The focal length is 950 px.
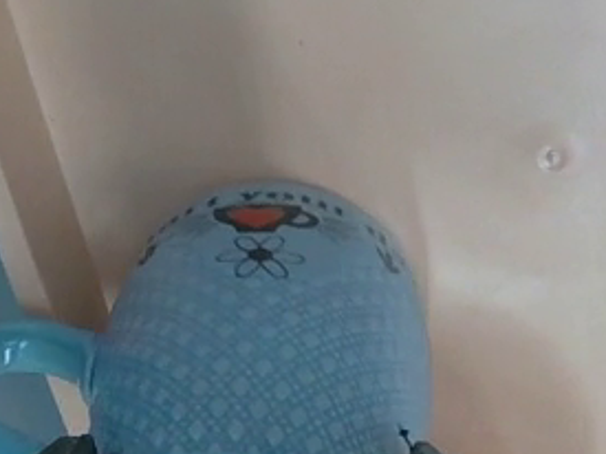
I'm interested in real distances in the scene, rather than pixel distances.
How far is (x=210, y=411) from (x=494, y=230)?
0.313ft

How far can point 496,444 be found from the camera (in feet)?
0.736

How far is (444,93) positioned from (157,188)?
63mm

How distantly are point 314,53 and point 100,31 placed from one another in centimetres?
4.4

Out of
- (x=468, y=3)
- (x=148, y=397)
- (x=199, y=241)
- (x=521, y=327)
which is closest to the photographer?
(x=148, y=397)

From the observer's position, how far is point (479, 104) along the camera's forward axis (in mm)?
197

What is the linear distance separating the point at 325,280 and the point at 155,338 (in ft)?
0.096

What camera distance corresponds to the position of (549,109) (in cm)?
19.6

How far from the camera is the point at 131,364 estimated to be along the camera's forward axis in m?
0.142

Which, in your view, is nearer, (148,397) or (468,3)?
(148,397)

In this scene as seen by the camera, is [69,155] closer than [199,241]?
No

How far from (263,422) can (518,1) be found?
10.3 centimetres

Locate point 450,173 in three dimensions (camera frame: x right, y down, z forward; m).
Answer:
(0.030, -0.011, 0.202)

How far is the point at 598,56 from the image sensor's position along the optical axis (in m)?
0.192

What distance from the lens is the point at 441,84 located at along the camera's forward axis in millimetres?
196

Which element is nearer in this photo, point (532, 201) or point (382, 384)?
point (382, 384)

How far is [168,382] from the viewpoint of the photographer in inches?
5.36

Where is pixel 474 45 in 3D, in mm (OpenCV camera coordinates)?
(33, -35, 193)

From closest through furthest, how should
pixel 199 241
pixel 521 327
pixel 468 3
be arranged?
pixel 199 241 < pixel 468 3 < pixel 521 327

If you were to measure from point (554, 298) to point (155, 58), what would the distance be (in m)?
0.100

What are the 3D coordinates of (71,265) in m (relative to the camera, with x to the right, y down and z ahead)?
(-0.051, 0.009, 0.206)

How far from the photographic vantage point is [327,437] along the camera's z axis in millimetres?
132

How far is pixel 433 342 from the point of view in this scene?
0.216 metres
